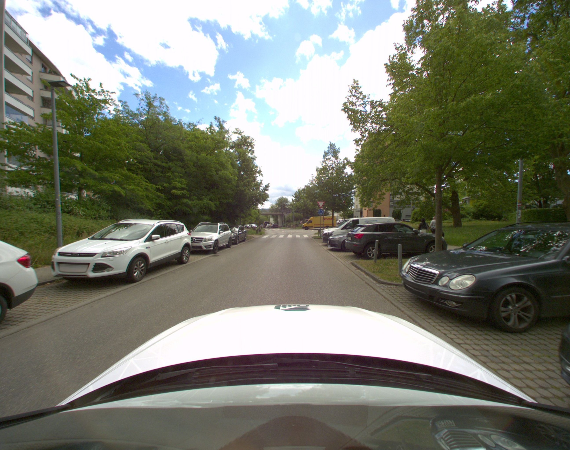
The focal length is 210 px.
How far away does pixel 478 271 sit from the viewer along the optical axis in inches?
122

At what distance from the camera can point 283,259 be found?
9.33m

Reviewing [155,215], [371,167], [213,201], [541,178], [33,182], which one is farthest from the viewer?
[541,178]

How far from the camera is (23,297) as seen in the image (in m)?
3.43

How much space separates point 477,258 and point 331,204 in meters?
18.5

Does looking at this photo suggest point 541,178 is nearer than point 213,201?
No

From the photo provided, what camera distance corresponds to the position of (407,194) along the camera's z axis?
26741 mm

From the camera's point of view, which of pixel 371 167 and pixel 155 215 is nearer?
pixel 371 167

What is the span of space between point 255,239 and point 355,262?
48.7 ft

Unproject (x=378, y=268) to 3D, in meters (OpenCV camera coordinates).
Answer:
(2.73, 1.34, 6.49)

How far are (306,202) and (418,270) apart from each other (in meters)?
51.0

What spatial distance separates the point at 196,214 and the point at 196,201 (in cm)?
105

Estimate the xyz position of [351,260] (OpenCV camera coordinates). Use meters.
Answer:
(2.53, 1.46, 8.68)

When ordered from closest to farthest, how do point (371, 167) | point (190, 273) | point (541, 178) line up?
point (190, 273), point (371, 167), point (541, 178)

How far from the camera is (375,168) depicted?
7217 millimetres

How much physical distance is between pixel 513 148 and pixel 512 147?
99 mm

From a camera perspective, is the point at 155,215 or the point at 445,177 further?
the point at 155,215

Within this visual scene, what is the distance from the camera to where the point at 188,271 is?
7.38 m

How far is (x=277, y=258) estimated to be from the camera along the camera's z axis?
379 inches

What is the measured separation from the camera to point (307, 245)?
1513 cm

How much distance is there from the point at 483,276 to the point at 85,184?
610 inches

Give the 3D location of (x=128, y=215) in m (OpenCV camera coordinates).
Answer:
(-9.77, -0.48, 12.95)

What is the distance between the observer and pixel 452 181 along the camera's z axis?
8.18 m
